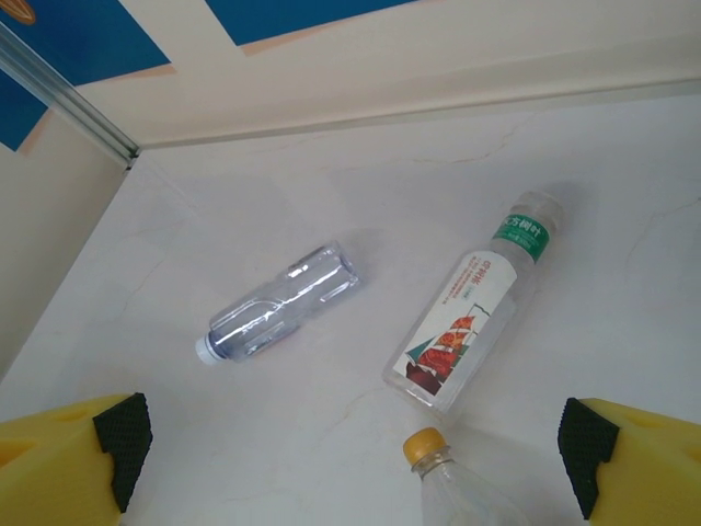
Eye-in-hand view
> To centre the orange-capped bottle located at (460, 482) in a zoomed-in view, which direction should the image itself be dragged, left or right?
left
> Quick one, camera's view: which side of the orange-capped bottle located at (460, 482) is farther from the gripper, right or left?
right
